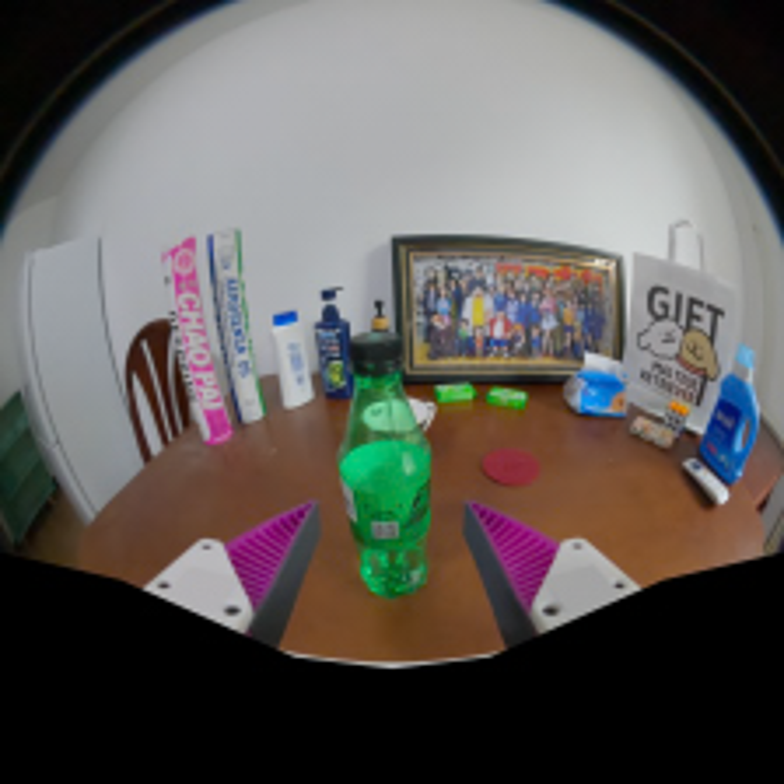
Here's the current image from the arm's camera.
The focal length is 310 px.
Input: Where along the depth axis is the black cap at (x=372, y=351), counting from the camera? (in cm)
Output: around 16.5 centimetres
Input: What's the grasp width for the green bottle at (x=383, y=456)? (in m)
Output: around 0.055 metres
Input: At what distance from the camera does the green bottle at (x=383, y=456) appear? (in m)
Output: around 0.181 metres
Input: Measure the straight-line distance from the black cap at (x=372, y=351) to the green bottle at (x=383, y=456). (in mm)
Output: around 63 millimetres
